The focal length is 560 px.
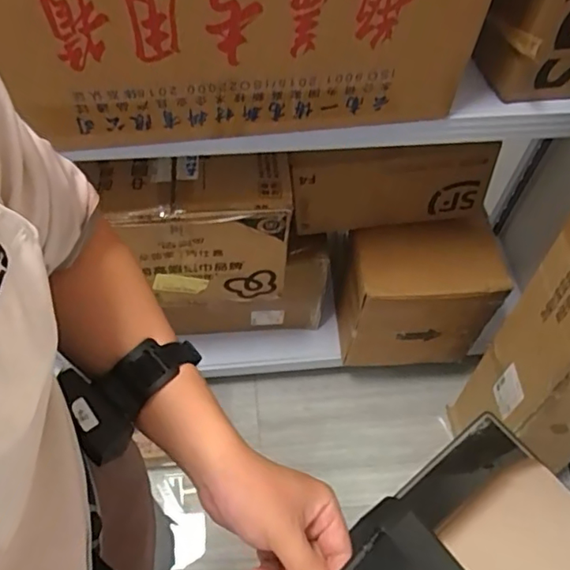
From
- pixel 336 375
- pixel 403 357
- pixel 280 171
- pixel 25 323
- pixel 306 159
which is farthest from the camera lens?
pixel 336 375

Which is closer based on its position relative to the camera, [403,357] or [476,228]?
[476,228]

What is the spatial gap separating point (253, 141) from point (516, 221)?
1151mm

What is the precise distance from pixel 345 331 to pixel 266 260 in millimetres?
409

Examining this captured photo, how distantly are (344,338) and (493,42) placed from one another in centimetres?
81.3

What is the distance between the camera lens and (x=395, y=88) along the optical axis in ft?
2.333

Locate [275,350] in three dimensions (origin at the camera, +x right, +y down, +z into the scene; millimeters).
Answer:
(-26, 175, 1486)

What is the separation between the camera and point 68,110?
675 mm

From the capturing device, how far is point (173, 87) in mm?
668

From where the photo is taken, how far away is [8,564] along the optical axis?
0.268 meters

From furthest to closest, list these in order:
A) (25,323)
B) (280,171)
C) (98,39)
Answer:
1. (280,171)
2. (98,39)
3. (25,323)

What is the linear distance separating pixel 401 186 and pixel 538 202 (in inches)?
27.52

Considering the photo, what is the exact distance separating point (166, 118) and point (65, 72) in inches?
4.97

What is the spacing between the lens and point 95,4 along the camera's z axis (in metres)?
0.567

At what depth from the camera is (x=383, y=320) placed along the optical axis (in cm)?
125.8

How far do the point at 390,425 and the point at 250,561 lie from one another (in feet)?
1.673

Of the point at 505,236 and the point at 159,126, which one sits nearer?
the point at 159,126

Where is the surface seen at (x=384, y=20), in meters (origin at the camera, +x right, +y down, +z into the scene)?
(0.113, -0.300, 0.634)

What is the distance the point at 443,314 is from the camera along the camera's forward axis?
120.7 centimetres

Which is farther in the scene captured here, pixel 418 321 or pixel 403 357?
pixel 403 357

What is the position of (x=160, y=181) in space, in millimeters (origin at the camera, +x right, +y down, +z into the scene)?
(-211, -176, 949)

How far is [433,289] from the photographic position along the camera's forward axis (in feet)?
3.704

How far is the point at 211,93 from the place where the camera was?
0.683 metres
